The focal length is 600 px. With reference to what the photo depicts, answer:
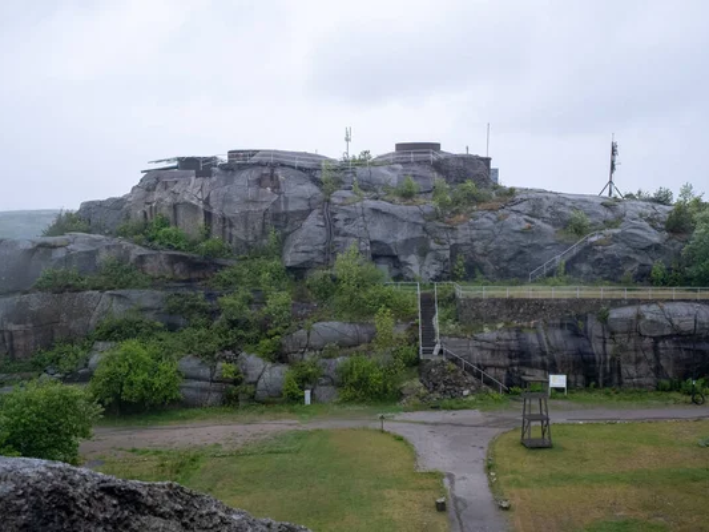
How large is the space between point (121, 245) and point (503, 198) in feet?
80.1

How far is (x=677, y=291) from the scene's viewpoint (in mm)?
30466

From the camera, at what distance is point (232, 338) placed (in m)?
29.5

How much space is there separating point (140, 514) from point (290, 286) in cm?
2914

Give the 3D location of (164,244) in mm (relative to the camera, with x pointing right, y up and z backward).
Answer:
(-11697, 1350, -36732)

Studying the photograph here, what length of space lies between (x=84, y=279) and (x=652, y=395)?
2973cm

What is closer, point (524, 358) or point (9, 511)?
point (9, 511)

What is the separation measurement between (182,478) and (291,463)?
3373mm

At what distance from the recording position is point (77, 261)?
3458 cm

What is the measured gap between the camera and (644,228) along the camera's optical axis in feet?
121

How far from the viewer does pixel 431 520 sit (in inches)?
579

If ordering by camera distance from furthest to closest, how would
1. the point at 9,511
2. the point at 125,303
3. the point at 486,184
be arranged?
1. the point at 486,184
2. the point at 125,303
3. the point at 9,511

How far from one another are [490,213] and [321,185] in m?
11.2

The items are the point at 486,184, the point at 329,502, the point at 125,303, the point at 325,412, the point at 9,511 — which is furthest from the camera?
the point at 486,184

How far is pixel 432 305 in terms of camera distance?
31.7 m

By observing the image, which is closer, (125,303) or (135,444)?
(135,444)

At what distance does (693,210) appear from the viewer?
37570 millimetres

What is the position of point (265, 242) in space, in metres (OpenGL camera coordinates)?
(-5.62, 1.47, -37.63)

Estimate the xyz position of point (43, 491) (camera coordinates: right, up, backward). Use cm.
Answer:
(-261, -189, -500)

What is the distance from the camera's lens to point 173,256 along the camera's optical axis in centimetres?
3514

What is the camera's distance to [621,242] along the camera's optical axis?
119ft

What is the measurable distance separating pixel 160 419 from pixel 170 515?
21.2 metres

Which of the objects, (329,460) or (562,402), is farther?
(562,402)
